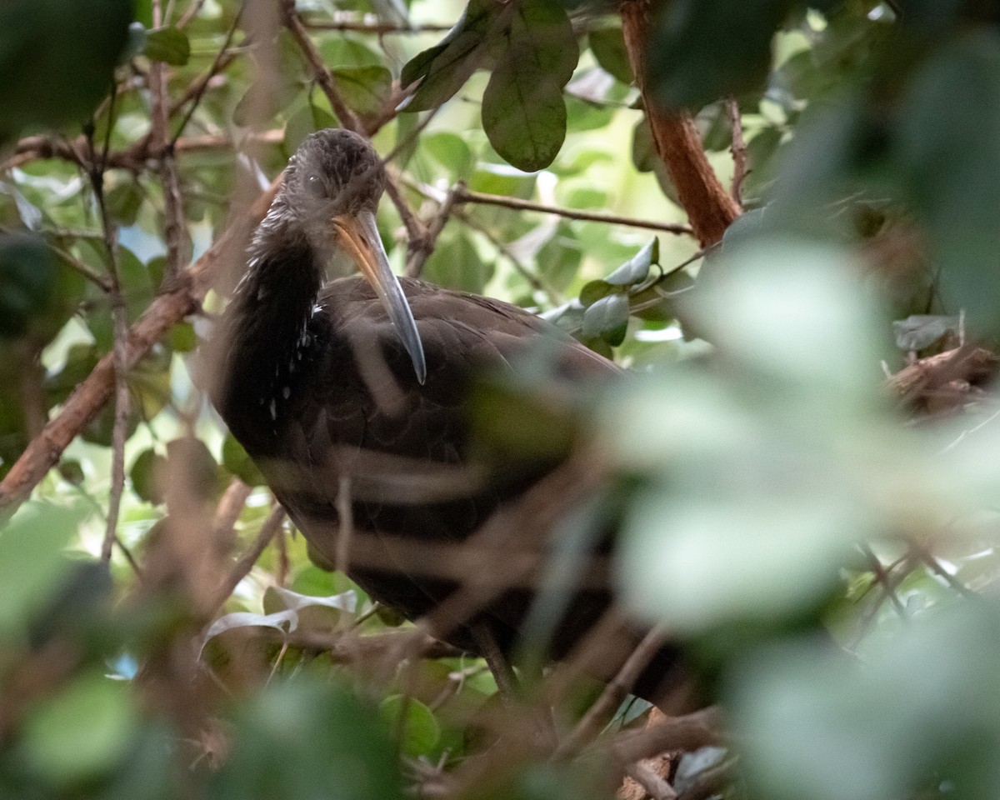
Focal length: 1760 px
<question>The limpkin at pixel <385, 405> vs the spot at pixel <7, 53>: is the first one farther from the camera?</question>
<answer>yes</answer>
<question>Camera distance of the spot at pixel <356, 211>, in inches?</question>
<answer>40.6</answer>
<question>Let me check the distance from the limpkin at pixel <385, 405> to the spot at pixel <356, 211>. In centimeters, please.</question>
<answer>12.9</answer>
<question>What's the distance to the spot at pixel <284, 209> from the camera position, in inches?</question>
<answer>43.0</answer>
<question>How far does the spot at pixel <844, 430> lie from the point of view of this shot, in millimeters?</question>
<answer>505</answer>
